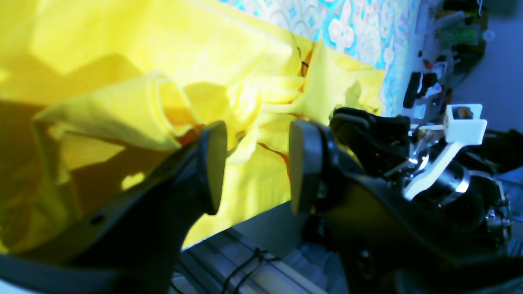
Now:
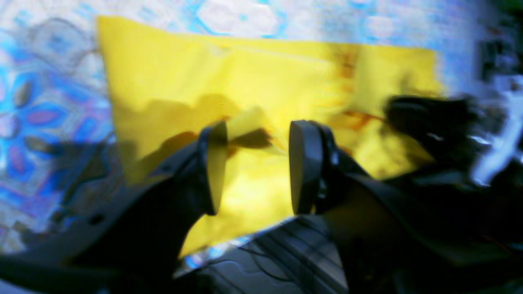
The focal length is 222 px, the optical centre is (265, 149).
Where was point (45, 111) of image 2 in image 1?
out of view
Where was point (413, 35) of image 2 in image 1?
[367, 52]
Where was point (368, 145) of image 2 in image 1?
hidden
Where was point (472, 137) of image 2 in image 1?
[408, 163]
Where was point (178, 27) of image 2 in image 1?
out of view
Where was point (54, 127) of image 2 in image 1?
out of view
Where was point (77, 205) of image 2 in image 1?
out of view
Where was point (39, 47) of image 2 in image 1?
out of view
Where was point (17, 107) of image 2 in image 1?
out of view
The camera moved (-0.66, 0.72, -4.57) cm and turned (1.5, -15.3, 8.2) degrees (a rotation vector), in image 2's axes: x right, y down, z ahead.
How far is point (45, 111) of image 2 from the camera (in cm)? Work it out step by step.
Match in image 1: out of view, so can't triangulate
Estimated depth ≈ 13.3 cm
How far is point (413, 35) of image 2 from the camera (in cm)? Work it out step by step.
Match in image 1: (367, 52)
Lens distortion: small
With the camera's turn undone = (367, 52) rotated by (-1.5, 15.3, -8.2) degrees = (430, 23)
Parallax in x = 430 − 413 = 17 px
Pixels from centre = 430 − 265 = 165 px
Depth = (focal length × move right − pixels from centre × move ahead) ÷ parallax = (222 × (-0.66) − 165 × (-4.57)) ÷ 17 = (-146.52 − (-754.05)) ÷ 17 = 607.53 ÷ 17 = 35.7 cm
